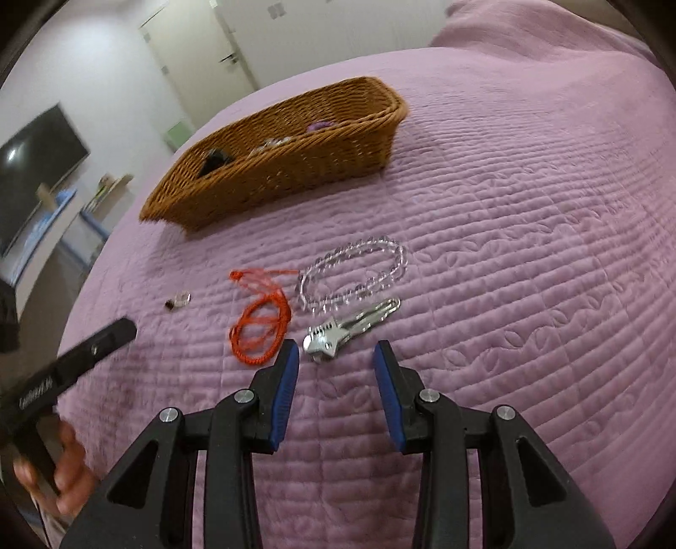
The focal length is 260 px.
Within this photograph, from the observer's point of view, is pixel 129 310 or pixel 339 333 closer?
pixel 339 333

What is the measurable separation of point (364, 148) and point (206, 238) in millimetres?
177

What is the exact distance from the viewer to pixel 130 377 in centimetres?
16.2

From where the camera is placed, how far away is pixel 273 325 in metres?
0.152

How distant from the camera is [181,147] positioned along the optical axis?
736 millimetres

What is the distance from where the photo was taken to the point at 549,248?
124 mm

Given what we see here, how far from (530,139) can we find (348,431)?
31.9cm

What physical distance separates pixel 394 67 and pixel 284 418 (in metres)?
0.861

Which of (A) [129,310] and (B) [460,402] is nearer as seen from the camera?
(B) [460,402]

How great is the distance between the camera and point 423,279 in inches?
5.58

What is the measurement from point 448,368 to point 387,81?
0.598 meters

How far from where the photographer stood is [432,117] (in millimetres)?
271

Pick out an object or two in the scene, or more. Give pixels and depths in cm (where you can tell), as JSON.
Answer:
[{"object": "red cord bracelet", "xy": [260, 324]}, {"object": "small ring", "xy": [179, 300]}, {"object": "silver star hair clip", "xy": [342, 329], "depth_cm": 13.0}, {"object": "clear bead bracelet", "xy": [354, 274]}]

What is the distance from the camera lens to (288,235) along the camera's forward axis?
20.0cm

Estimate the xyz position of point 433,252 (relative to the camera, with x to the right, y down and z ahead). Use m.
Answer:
(0.059, -0.017, 0.150)

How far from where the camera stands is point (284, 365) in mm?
99

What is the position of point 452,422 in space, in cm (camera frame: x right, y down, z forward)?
(3.5, 4.2, 6.4)

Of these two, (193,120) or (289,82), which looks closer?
(289,82)
